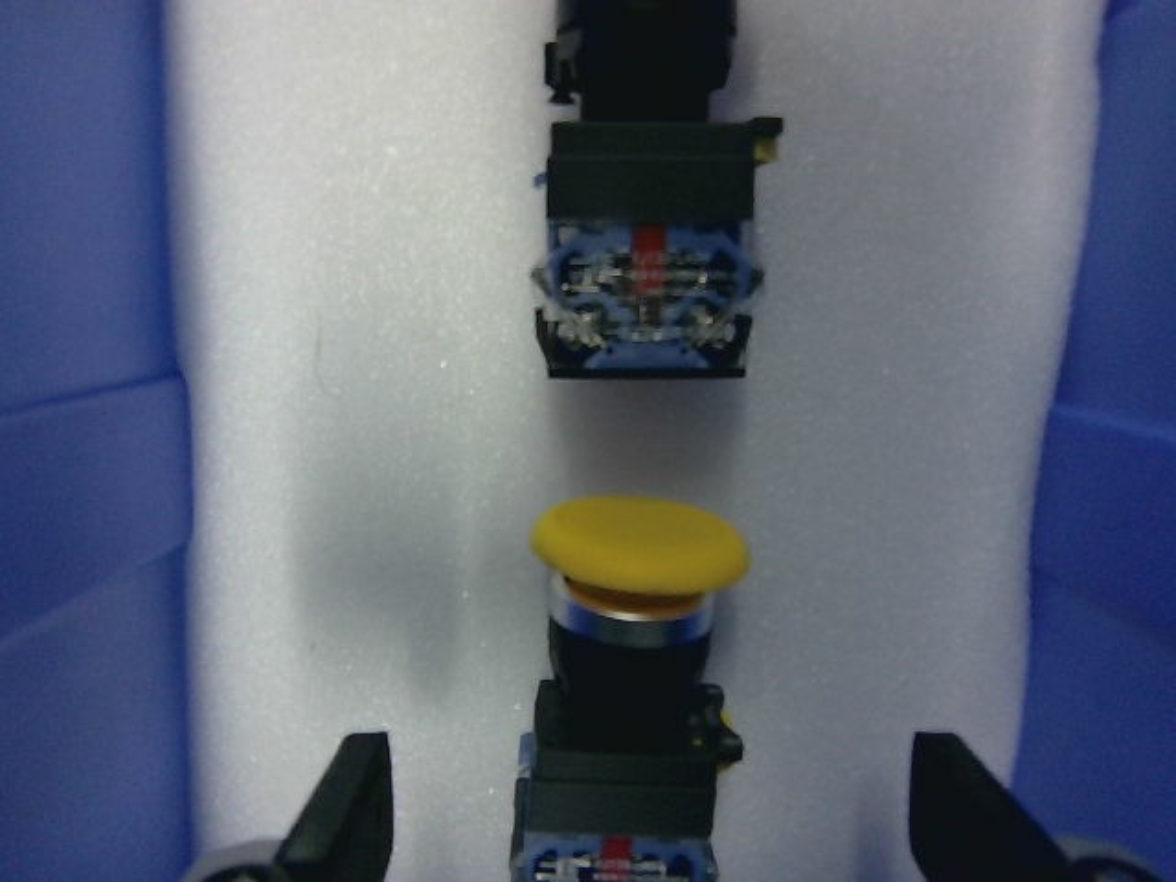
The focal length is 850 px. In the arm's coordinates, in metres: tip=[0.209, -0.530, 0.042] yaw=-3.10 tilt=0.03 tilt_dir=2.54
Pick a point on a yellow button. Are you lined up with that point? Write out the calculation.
Yellow button: at (618, 542)
Where the gripper would land: (658, 750)
Offset right in the picture ≈ -0.006 m
Offset up in the picture ≈ 0.041 m
Picture right, in the arm's axes = (cos(yaw), sin(yaw)) = (cos(-3.10), sin(-3.10)) = (-0.999, -0.042)
Picture up, in the arm's axes = (-sin(yaw), cos(yaw)) = (0.042, -0.999)
Move = offset right · picture right + offset up · picture up = -0.006 · (-0.999, -0.042) + 0.041 · (0.042, -0.999) = (0.008, -0.041) m
New position = tip + move = (0.209, -0.530) + (0.008, -0.041) = (0.217, -0.571) m
Length of the move = √(0.008² + (-0.041)²) = 0.042 m
Lined up (within 0.02 m)? 0.042 ≥ 0.02, so no
